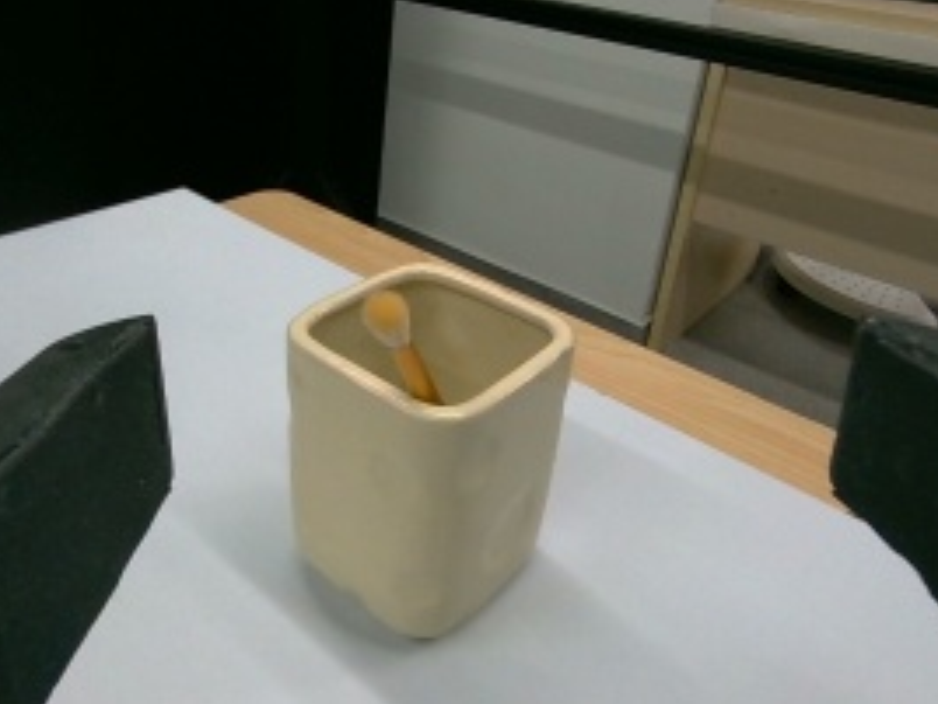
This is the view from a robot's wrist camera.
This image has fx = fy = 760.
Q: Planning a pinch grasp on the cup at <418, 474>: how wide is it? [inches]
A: 3.6 inches
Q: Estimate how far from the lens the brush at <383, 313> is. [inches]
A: 7.8 inches
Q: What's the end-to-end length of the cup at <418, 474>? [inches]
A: 5.1 inches
